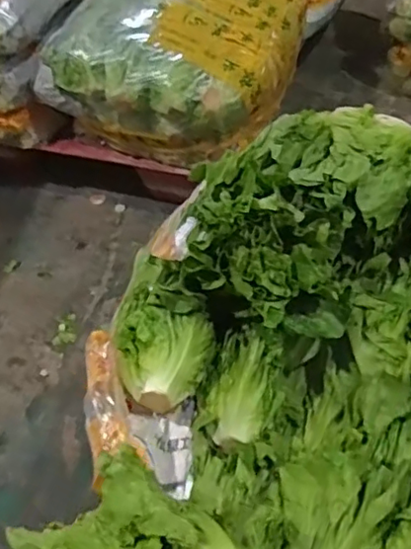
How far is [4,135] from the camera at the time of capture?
1.171 meters

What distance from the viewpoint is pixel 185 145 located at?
1.063 m

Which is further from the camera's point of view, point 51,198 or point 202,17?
point 51,198

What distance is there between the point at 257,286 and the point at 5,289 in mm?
739

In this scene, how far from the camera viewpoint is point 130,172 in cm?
124.9

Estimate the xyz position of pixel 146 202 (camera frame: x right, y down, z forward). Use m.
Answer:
(-0.127, -0.155, 1.264)

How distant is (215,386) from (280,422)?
7.9 centimetres

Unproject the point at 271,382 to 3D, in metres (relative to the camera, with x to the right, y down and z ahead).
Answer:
(0.061, 0.101, 0.543)

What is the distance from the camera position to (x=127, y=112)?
102.3 cm

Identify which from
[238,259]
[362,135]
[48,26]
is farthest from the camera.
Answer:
[48,26]

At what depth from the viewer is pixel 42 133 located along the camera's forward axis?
1182 millimetres

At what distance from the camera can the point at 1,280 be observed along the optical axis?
3.576 feet

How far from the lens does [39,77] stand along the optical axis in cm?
105.3

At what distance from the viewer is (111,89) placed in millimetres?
1006

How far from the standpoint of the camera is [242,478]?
19.08 inches

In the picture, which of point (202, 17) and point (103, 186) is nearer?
point (202, 17)

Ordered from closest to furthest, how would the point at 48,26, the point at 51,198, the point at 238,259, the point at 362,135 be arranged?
1. the point at 238,259
2. the point at 362,135
3. the point at 48,26
4. the point at 51,198

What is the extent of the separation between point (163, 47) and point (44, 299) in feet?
1.631

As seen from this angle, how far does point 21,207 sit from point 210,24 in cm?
56.3

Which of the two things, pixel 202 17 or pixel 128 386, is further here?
pixel 202 17

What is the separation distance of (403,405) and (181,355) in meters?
0.211

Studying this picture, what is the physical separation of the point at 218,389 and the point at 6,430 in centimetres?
52.6

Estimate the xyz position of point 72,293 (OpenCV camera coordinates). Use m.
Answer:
(-0.249, 0.036, 1.098)
